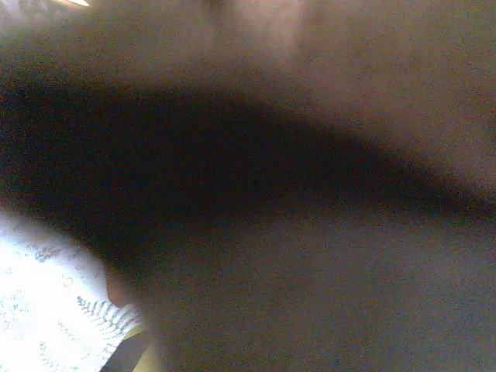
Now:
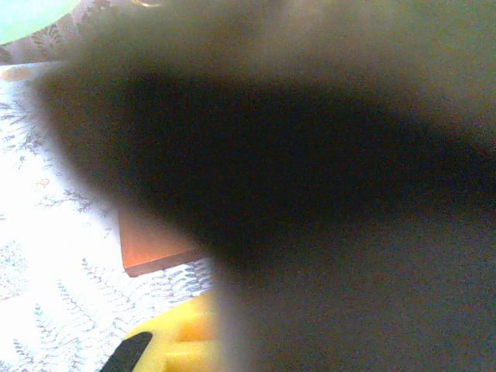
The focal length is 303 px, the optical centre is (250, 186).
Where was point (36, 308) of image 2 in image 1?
[40, 344]
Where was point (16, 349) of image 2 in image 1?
out of view
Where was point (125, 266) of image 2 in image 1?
[111, 299]
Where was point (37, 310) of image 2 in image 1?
[41, 346]
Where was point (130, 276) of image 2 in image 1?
[117, 306]
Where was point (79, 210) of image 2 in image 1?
[72, 256]
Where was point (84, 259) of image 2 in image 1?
[78, 297]
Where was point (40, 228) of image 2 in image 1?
[41, 276]
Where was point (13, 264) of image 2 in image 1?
[20, 309]
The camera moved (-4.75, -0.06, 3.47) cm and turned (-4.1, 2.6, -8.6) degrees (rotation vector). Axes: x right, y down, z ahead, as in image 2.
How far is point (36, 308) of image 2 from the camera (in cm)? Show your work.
Match in image 1: (40, 344)
Lens distortion: small
Without the rotation = (40, 344) rotated by (4.1, -2.6, 8.6) degrees = (6, 289)
Disparity in x = 6 - 36 = -30 px
Pixels from centre = 6 - 250 = -244 px
Depth = (focal length * move right - pixels from centre * move ahead) / disparity = (303 * (-4.75) - (-244) * 3.47) / (-30) = (-1439.25 - (-846.68)) / (-30) = -592.57 / (-30) = 19.8 cm
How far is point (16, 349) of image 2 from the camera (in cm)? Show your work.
Match in image 1: out of view, so can't triangulate
Depth ≈ 18.0 cm
